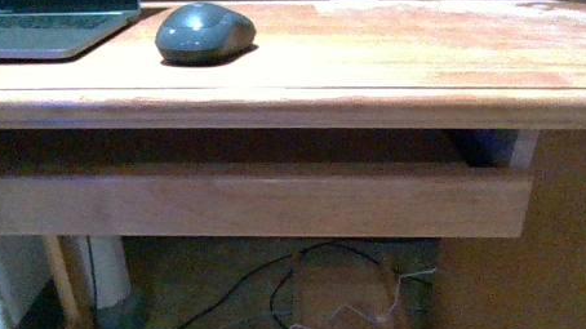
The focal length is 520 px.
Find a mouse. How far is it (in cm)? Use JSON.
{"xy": [203, 32], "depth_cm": 36.7}
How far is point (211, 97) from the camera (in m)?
0.32
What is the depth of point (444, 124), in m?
0.32
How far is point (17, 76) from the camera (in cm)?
35.7
